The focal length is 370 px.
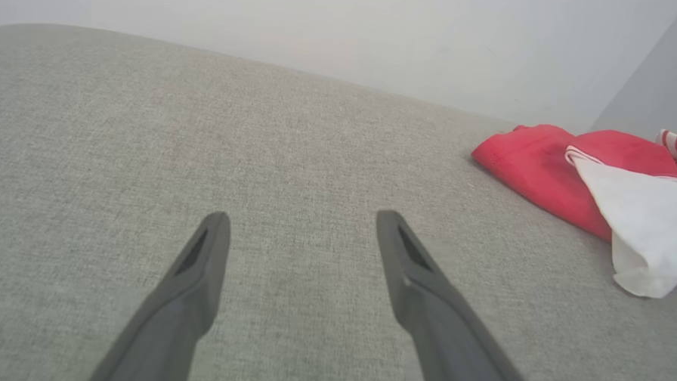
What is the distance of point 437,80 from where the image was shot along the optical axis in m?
0.625

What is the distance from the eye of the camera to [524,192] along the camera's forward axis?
0.282 metres

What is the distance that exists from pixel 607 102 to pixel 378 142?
60.1cm

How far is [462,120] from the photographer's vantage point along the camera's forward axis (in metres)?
0.378

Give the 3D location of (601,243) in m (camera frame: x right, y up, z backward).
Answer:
(0.179, -0.036, -0.269)

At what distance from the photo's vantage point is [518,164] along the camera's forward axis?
0.285m

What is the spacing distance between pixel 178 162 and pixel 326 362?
5.51 inches

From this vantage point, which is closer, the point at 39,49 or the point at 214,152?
the point at 214,152

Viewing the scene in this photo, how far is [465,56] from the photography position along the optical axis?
0.599 metres

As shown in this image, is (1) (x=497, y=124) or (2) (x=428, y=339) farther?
(1) (x=497, y=124)

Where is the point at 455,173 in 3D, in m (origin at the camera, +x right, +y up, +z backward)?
(0.087, 0.013, -0.285)

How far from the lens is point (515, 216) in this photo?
0.265m

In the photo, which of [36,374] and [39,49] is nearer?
[36,374]

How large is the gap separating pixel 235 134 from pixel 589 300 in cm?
24.0

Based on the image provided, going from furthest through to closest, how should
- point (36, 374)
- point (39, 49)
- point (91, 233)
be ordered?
point (39, 49), point (91, 233), point (36, 374)

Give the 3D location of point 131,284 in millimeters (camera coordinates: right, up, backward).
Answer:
(-91, -42, -160)

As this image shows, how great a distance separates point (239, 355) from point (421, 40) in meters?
0.545

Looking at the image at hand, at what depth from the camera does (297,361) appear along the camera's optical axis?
0.158 meters

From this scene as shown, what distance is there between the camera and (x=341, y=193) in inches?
9.25

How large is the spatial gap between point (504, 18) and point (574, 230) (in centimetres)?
41.9

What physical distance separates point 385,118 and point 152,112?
192mm

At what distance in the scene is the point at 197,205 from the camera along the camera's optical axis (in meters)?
0.198

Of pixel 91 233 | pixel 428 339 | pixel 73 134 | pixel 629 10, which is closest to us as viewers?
pixel 428 339
